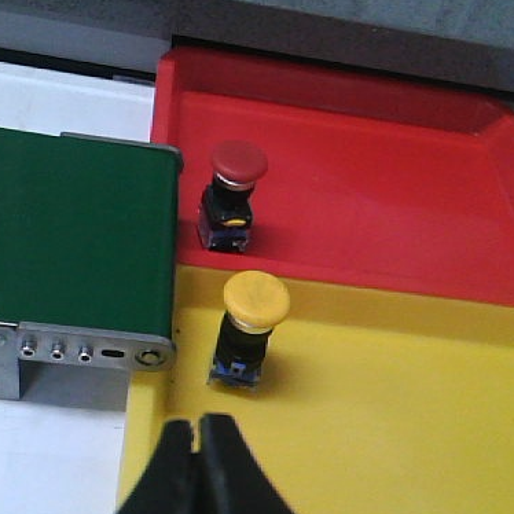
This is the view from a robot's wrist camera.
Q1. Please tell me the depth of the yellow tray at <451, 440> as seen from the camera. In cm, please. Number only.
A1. 41.4

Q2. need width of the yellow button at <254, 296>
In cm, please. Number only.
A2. 3.5

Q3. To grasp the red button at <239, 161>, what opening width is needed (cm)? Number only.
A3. 3.6

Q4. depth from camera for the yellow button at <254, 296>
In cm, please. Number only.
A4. 36.4

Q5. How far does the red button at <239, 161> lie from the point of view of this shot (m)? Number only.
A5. 0.434

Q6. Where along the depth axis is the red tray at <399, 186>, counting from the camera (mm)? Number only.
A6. 566

